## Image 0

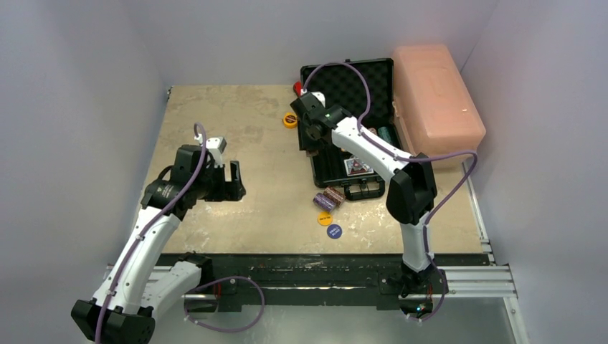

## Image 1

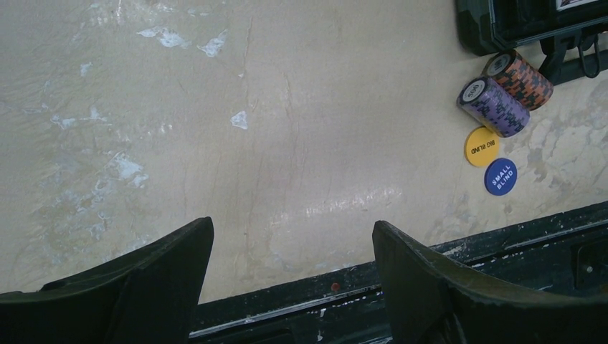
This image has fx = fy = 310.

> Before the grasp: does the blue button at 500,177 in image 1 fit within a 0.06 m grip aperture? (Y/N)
Y
